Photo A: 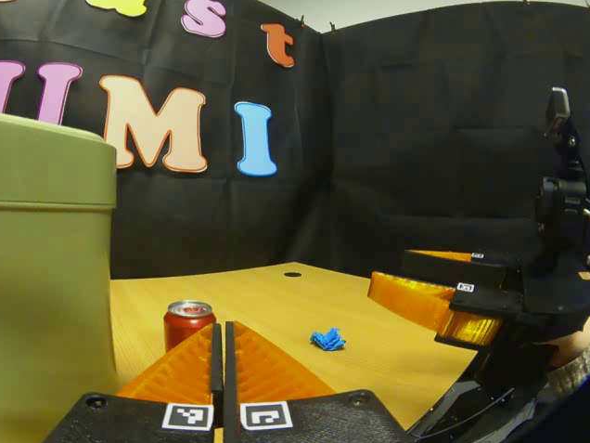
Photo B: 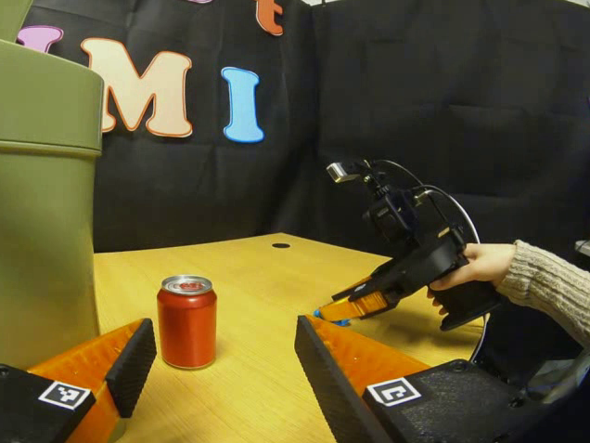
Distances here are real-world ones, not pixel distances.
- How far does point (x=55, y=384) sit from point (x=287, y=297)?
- 411 mm
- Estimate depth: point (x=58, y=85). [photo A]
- 469 mm
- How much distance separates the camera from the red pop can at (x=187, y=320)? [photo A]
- 253 mm
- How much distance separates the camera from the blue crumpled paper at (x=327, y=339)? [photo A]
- 404 mm
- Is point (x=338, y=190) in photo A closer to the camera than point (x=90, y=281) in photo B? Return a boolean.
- false
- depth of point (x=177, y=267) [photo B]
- 552 mm
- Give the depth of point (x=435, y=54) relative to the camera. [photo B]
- 850 mm
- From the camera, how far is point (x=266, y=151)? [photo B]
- 956 mm
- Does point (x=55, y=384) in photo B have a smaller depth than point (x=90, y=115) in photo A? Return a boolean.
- true
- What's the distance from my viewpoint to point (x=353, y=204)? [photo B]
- 1009 mm
